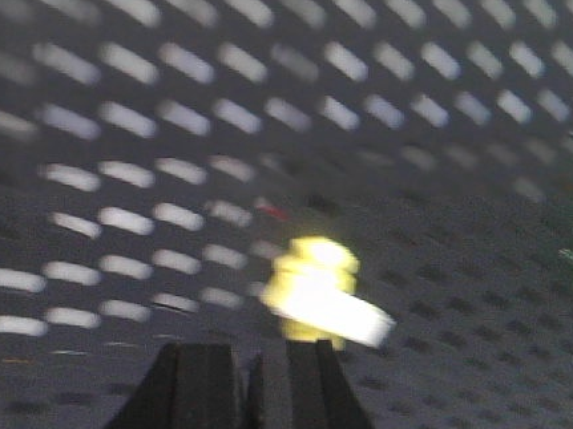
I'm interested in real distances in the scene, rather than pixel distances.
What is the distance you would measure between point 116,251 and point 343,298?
0.250ft

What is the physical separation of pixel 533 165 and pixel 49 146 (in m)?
0.17

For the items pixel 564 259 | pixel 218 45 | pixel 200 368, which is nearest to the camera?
pixel 200 368

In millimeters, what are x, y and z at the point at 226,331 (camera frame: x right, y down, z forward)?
(-21, 41, 226)

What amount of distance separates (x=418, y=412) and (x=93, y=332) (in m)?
0.14

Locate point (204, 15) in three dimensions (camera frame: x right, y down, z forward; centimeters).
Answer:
(-2.3, -5.5, 18.1)

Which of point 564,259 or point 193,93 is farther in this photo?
point 564,259

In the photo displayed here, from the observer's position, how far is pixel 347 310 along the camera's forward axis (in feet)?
0.73

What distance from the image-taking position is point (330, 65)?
200mm

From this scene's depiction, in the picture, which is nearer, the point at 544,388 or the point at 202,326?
the point at 202,326

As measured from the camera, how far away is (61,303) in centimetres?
19.9

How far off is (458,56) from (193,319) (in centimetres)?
12.2

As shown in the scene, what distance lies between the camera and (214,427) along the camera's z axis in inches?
3.33

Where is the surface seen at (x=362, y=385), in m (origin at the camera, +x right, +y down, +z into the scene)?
(0.030, 0.067, 0.260)

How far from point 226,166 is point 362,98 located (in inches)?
1.89

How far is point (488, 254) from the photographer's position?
0.26 metres

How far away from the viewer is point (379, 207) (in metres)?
0.23

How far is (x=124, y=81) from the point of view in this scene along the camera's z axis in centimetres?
18.0

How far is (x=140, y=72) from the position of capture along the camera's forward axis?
0.18 metres

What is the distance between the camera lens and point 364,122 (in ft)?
0.70

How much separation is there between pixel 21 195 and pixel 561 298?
21.9cm

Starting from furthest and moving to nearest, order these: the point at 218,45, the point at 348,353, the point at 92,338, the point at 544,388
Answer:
the point at 544,388 → the point at 348,353 → the point at 92,338 → the point at 218,45

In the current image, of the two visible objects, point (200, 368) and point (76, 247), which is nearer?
point (200, 368)
